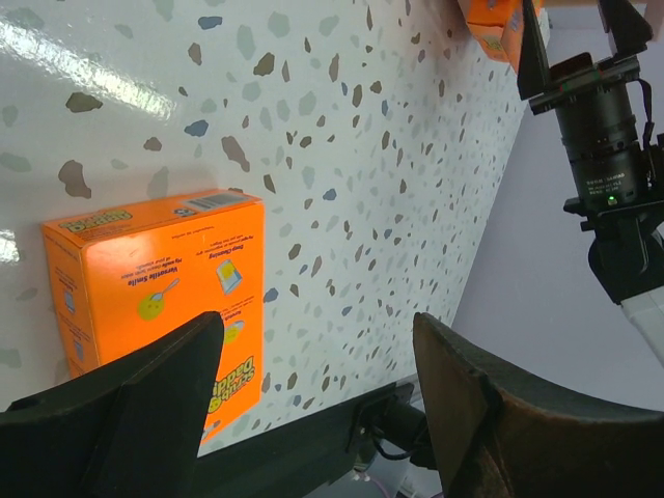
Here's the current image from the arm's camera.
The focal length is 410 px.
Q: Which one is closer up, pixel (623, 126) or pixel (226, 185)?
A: Pixel (226, 185)
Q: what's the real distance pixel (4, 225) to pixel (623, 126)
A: 42.5 cm
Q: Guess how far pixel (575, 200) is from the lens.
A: 39.2 cm
